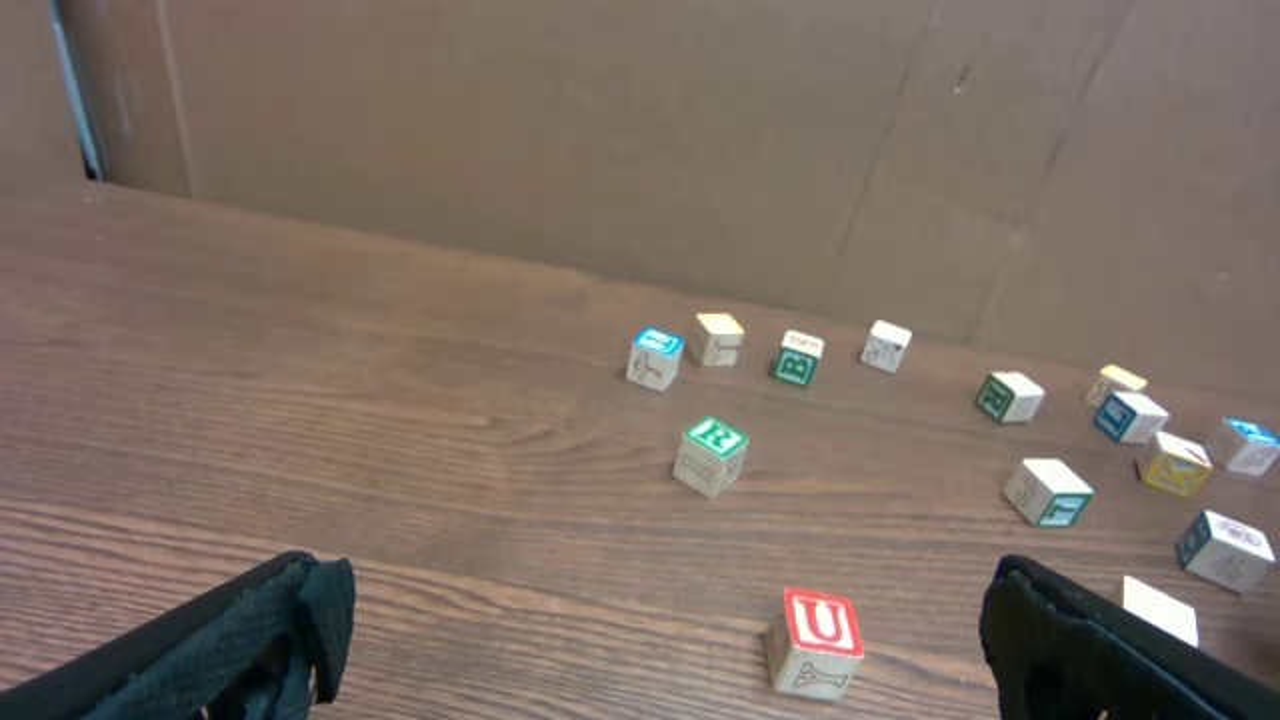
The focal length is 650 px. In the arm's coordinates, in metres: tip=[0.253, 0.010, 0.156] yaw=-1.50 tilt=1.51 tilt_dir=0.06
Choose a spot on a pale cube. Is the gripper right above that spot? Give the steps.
Pale cube: at (1225, 549)
Going straight down, the gripper lands: below the image
Offset right in the image ≈ 0.369 m
Offset up in the image ≈ 0.206 m
Image right, in the arm's axes = (cos(yaw), sin(yaw)) = (cos(-1.50), sin(-1.50)) = (0.071, -0.997)
Image up, in the arm's axes = (-sin(yaw), cos(yaw)) = (0.997, 0.071)
Move = offset right × image right + offset up × image up = 0.369 × (0.071, -0.997) + 0.206 × (0.997, 0.071) = (0.232, -0.353) m
New position = tip + move = (0.253, 0.010) + (0.232, -0.353) = (0.485, -0.343) m
Length of the move = √(0.232² + (-0.353)²) = 0.422 m
Lined up (within 0.02 m)? 0.422 ≥ 0.02, so no
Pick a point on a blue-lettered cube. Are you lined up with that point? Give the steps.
Blue-lettered cube: at (655, 347)
Going straight down, the gripper lands: below the image
Offset right in the image ≈ 0.033 m
Offset up in the image ≈ 0.330 m
Image right, in the arm's axes = (cos(yaw), sin(yaw)) = (cos(-1.50), sin(-1.50)) = (0.071, -0.997)
Image up, in the arm's axes = (-sin(yaw), cos(yaw)) = (0.997, 0.071)
Move = offset right × image right + offset up × image up = 0.033 × (0.071, -0.997) + 0.330 × (0.997, 0.071) = (0.331, -0.009) m
New position = tip + move = (0.253, 0.010) + (0.331, -0.009) = (0.584, 0.001) m
Length of the move = √(0.331² + (-0.009)²) = 0.331 m
Lined up (within 0.02 m)? 0.331 ≥ 0.02, so no
